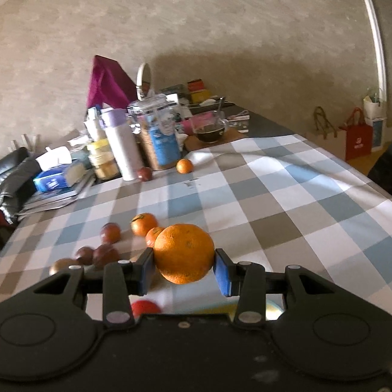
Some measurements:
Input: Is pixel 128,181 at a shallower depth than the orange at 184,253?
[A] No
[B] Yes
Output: A
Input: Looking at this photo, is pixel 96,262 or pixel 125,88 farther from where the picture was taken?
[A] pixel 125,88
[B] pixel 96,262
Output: A
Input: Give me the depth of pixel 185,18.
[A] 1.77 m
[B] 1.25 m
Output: B
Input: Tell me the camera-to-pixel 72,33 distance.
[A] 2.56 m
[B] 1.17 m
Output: B
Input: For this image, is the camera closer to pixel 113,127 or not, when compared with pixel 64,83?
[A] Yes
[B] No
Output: A
